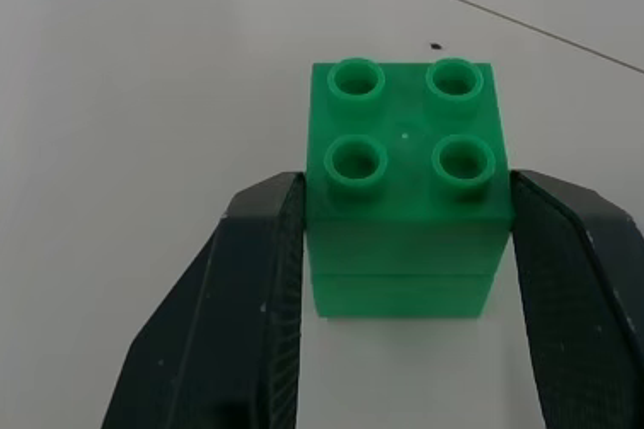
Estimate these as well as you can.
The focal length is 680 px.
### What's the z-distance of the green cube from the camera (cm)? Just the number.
9.9

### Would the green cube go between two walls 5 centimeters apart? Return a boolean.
True

